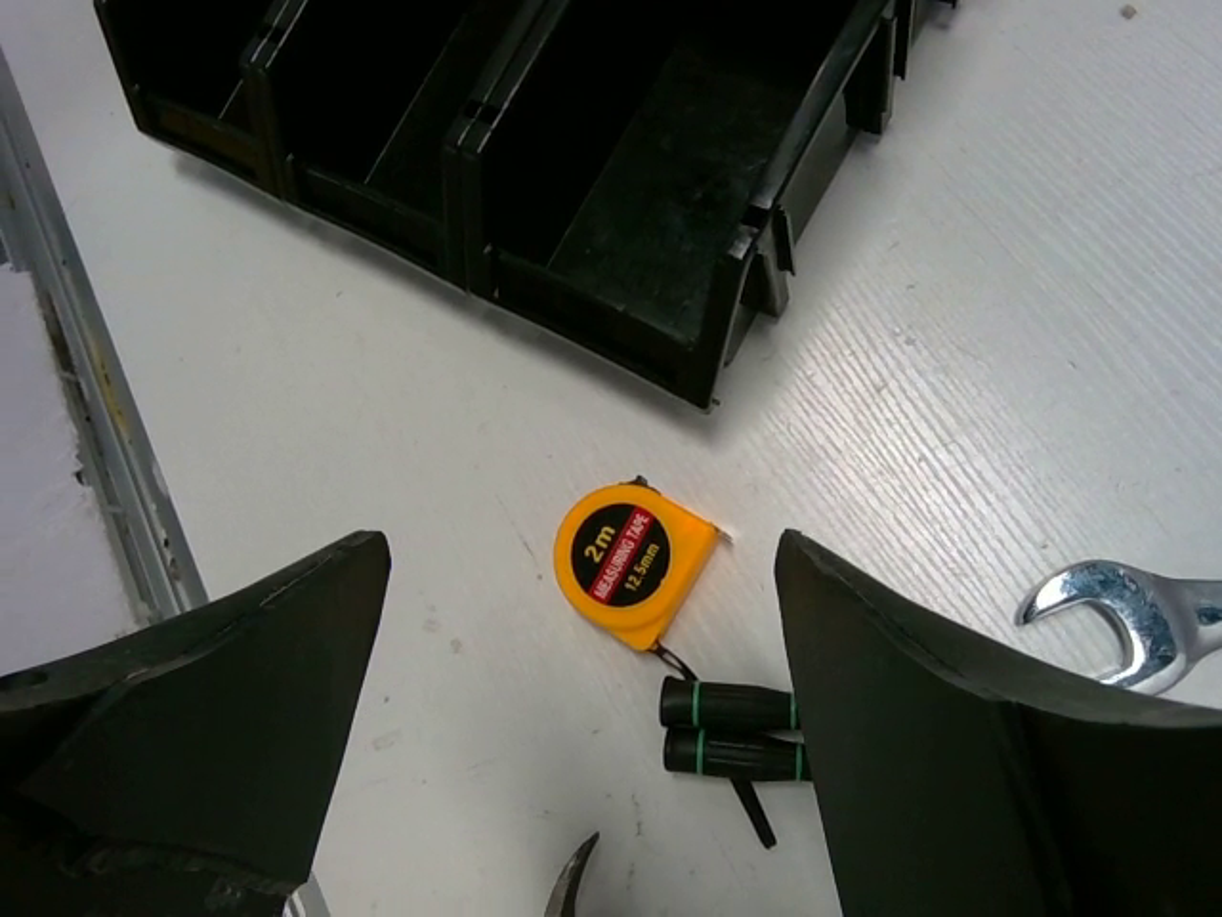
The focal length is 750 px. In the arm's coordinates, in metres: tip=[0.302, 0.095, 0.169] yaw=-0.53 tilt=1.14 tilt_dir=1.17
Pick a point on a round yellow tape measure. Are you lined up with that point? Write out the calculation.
Round yellow tape measure: at (634, 553)
Where the gripper would land if lowered straight down: (702, 603)
Error right in the image ≈ -0.022 m
Error up in the image ≈ 0.018 m
Image right, in the arm's axes = (cos(yaw), sin(yaw)) = (cos(-0.53), sin(-0.53)) = (0.863, -0.506)
Image up, in the arm's axes = (-sin(yaw), cos(yaw)) = (0.506, 0.863)
Move = error right × image right + error up × image up = -0.022 × (0.863, -0.506) + 0.018 × (0.506, 0.863) = (-0.010, 0.027) m
New position = tip + move = (0.302, 0.095) + (-0.010, 0.027) = (0.292, 0.122) m
Length of the move = √((-0.010)² + 0.027²) = 0.029 m
Lined up (within 0.02 m)? 0.029 ≥ 0.02, so no
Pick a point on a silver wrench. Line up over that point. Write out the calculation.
Silver wrench: at (1165, 619)
Where the gripper would land if lowered straight down: (702, 603)
Error right in the image ≈ 0.157 m
Error up in the image ≈ -0.007 m
Image right, in the arm's axes = (cos(yaw), sin(yaw)) = (cos(-0.53), sin(-0.53)) = (0.863, -0.506)
Image up, in the arm's axes = (-sin(yaw), cos(yaw)) = (0.506, 0.863)
Move = error right × image right + error up × image up = 0.157 × (0.863, -0.506) + (-0.007) × (0.506, 0.863) = (0.132, -0.085) m
New position = tip + move = (0.302, 0.095) + (0.132, -0.085) = (0.434, 0.010) m
Length of the move = √(0.132² + (-0.085)²) = 0.157 m
Lined up before the move (within 0.02 m)? 0.157 ≥ 0.02, so no
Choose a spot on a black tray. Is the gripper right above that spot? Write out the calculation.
Black tray: at (613, 167)
Where the gripper would land if lowered straight down: (702, 603)
Error right in the image ≈ -0.036 m
Error up in the image ≈ 0.199 m
Image right, in the arm's axes = (cos(yaw), sin(yaw)) = (cos(-0.53), sin(-0.53)) = (0.863, -0.506)
Image up, in the arm's axes = (-sin(yaw), cos(yaw)) = (0.506, 0.863)
Move = error right × image right + error up × image up = -0.036 × (0.863, -0.506) + 0.199 × (0.506, 0.863) = (0.070, 0.190) m
New position = tip + move = (0.302, 0.095) + (0.070, 0.190) = (0.372, 0.285) m
Length of the move = √(0.070² + 0.190²) = 0.202 m
Lined up (within 0.02 m)? 0.202 ≥ 0.02, so no
